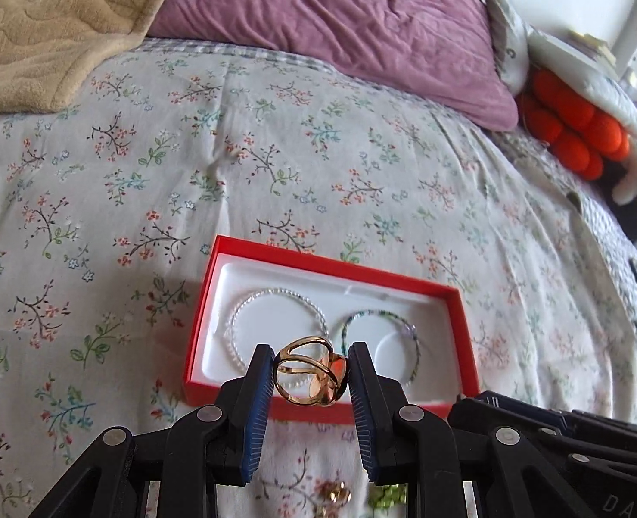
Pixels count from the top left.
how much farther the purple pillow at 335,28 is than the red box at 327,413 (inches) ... 11
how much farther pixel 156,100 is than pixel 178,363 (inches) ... 4
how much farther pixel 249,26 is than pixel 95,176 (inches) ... 7
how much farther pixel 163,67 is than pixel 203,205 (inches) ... 2
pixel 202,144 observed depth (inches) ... 11
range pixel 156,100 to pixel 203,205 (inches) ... 6
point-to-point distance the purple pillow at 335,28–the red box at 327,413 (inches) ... 23
